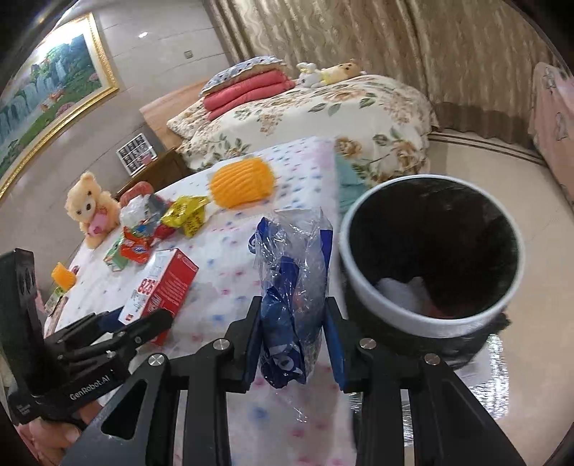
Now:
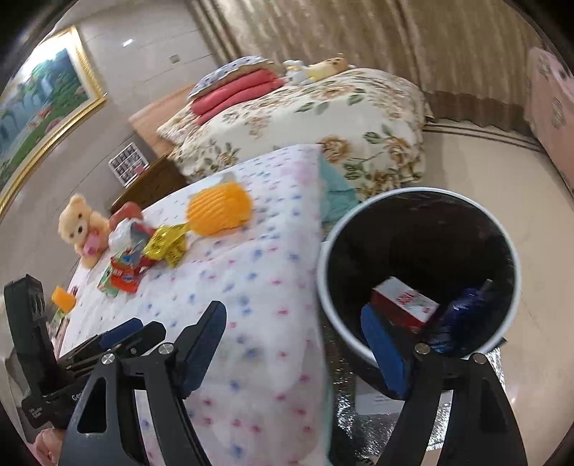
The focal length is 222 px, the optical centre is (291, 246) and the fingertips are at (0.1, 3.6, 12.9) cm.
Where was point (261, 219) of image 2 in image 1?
[284, 194]
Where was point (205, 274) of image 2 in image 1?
[227, 240]
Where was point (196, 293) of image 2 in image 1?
[216, 258]
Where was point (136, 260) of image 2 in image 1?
[150, 230]
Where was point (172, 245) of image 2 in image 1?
[191, 215]
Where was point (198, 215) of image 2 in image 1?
[221, 186]
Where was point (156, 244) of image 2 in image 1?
[176, 213]
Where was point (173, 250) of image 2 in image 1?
[191, 220]
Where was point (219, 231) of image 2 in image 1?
[240, 204]
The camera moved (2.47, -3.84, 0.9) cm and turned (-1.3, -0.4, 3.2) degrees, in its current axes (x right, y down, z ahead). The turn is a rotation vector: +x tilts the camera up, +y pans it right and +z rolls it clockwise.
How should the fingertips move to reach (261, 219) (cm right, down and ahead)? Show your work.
Same point in image 1: (284, 194)
Lens distortion: small
With the camera's turn undone = (284, 194) rotated by (1.3, 0.4, -3.2) degrees = (282, 189)
Disparity in y = 189 − 219 = -30 px
Pixels from centre = 189 − 246 = -57 px
Depth = (focal length × move down − pixels from centre × move ahead) / disparity = (222 × (-3.84) − (-57) × 0.9) / (-30) = (-852.48 − (-51.3)) / (-30) = -801.18 / (-30) = 26.7 cm
Right of the camera = (x − centre x) × depth / focal length = (261 − 291) × 26.7 / 222 = -3.6 cm
Down from the camera = (y − centre y) × depth / focal length = (219 − 246) × 26.7 / 222 = -3.2 cm
Offset = (right, down, depth) − fingertips = (-3.6, -3.2, 26.7) − (0.1, 3.6, 12.9) = (-3.7, -6.8, 13.8) cm
Between the fingers? no
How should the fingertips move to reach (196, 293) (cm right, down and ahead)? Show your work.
Same point in image 1: (216, 258)
Lens distortion: too large to triangulate
Depth by eye ≈ 21.9 cm
Right of the camera ≈ -10.3 cm
Down from the camera ≈ 5.1 cm
Offset = (right, down, depth) − fingertips = (-10.3, 5.1, 21.9) − (0.1, 3.6, 12.9) = (-10.4, 1.5, 9.0) cm
Between the fingers? no
